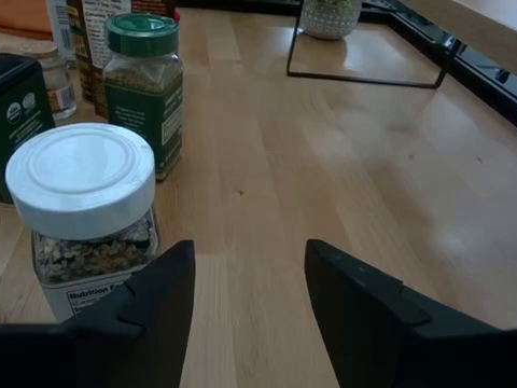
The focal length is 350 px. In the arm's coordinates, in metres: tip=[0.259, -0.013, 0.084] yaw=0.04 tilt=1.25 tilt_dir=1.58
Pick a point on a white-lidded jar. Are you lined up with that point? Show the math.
White-lidded jar: pixel (81, 167)
Going straight down, the gripper lands at: (221, 379)
Error right in the picture ~ -0.054 m
Error up in the picture ~ 0.015 m
Picture right, in the arm's axes = (cos(yaw), sin(yaw)) = (cos(0.04), sin(0.04)) = (0.999, 0.040)
Picture up, in the arm's axes = (-sin(yaw), cos(yaw)) = (-0.040, 0.999)
Move = error right * picture right + error up * picture up = -0.054 * (0.999, 0.040) + 0.015 * (-0.040, 0.999) = (-0.055, 0.013) m
New position = tip + move = (0.259, -0.013) + (-0.055, 0.013) = (0.204, 0.000) m
Distance to move = sqrt((-0.055)**2 + 0.013**2) = 0.057 m
Lined up (within 0.02 m)? 0.057 >= 0.02, so no
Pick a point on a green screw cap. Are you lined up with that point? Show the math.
Green screw cap: pixel (143, 32)
Going straight down, the gripper lands at: (221, 379)
Error right in the picture ~ -0.057 m
Error up in the picture ~ 0.146 m
Picture right, in the arm's axes = (cos(yaw), sin(yaw)) = (cos(0.04), sin(0.04)) = (0.999, 0.040)
Picture up, in the arm's axes = (-sin(yaw), cos(yaw)) = (-0.040, 0.999)
Move = error right * picture right + error up * picture up = -0.057 * (0.999, 0.040) + 0.146 * (-0.040, 0.999) = (-0.063, 0.144) m
New position = tip + move = (0.259, -0.013) + (-0.063, 0.144) = (0.196, 0.131) m
Distance to move = sqrt((-0.063)**2 + 0.144**2) = 0.157 m
Lined up (within 0.02 m)? 0.157 >= 0.02, so no
